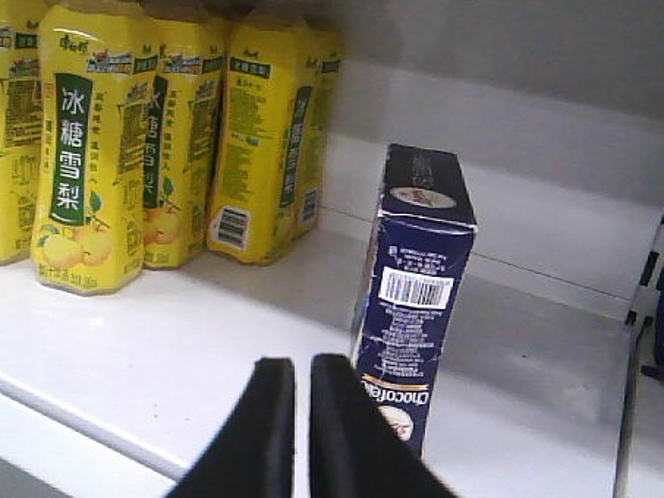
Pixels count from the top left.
If I'm looking through this camera, how far away is the spot at pixel (163, 60)? Report lengths in cm. Leave out the unit. 44
For my depth test, please say which of the spot at pixel (336, 470) and the spot at pixel (62, 75) is the farther object. spot at pixel (62, 75)
Which is at less depth: the spot at pixel (310, 470) or the spot at pixel (186, 88)? spot at pixel (310, 470)
